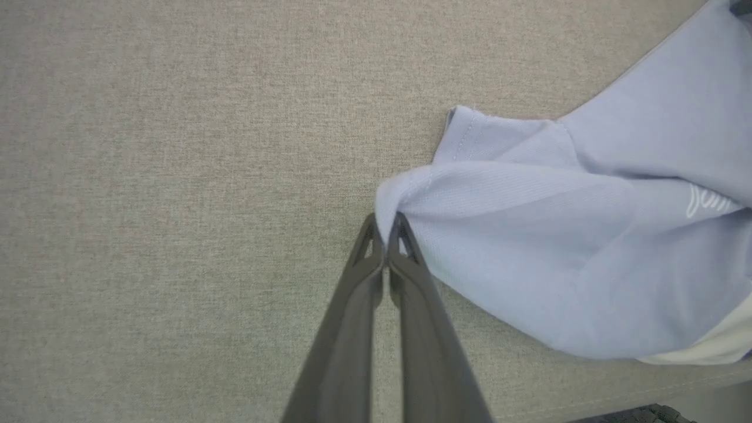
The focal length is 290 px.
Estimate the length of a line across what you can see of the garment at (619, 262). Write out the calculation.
Real size: about 15.1 cm
Endpoints: (559, 118), (658, 353)
Size in the image = sqrt((658 - 559)^2 + (353 - 118)^2) = 255 px
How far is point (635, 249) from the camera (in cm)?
15.9
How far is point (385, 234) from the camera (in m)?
0.09
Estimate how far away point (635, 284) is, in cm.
16.0
